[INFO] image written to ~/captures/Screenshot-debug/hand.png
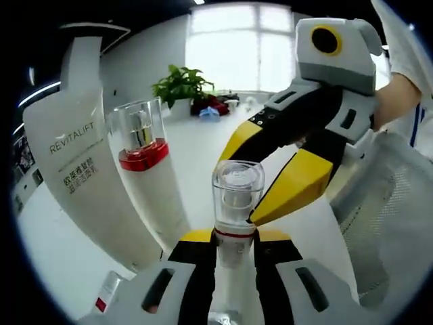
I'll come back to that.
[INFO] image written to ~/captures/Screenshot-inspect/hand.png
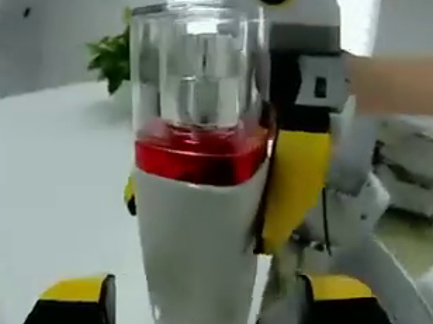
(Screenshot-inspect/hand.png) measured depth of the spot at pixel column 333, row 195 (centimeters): 143.3
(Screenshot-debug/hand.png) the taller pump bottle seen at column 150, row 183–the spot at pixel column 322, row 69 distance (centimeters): 17.0
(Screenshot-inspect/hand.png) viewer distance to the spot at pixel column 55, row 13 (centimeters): 233.2
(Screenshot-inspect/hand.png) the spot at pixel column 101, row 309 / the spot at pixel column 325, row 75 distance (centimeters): 15.1
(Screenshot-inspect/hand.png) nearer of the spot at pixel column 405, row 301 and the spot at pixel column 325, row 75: spot at pixel column 325, row 75
